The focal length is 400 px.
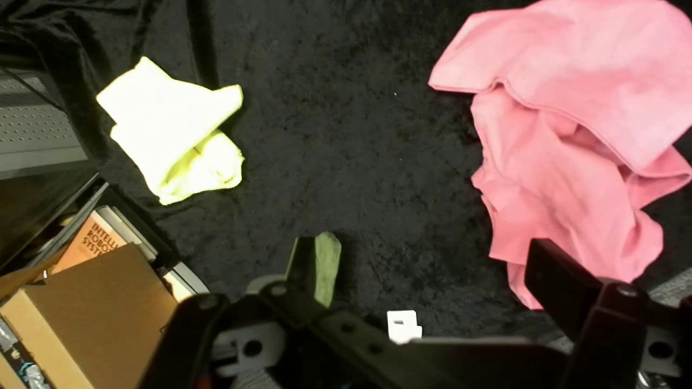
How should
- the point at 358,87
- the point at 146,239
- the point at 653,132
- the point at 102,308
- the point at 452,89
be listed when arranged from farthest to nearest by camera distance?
the point at 146,239, the point at 102,308, the point at 358,87, the point at 452,89, the point at 653,132

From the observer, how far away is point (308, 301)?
0.11m

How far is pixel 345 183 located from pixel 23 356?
72.3 centimetres

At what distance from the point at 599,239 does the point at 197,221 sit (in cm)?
42.3

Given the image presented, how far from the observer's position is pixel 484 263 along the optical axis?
0.41 meters

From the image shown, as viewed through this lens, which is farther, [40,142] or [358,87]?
[40,142]

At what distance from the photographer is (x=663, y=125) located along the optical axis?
0.31m

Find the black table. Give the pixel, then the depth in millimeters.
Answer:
(335, 135), 424 millimeters

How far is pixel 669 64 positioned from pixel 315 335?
36.8 centimetres

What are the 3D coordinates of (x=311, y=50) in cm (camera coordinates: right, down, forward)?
(-3.8, -15.3, 41.2)

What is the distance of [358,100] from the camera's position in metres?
0.41

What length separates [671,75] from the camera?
31.2 centimetres

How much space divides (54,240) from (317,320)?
1871 mm

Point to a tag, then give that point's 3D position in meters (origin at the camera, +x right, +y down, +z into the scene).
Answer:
(403, 326), at (0.061, 0.141, 0.434)

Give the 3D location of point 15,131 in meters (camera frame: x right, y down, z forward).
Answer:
(-0.932, -0.186, 1.113)

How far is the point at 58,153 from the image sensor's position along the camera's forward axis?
3.887 feet

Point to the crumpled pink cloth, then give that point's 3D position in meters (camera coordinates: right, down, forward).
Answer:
(562, 178), at (0.179, -0.016, 0.330)

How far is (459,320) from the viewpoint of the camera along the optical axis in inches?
16.83

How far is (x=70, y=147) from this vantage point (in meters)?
1.23

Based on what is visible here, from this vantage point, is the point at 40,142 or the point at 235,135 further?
the point at 40,142

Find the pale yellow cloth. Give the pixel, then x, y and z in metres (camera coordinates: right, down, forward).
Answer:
(173,129), at (-0.185, -0.072, 0.420)
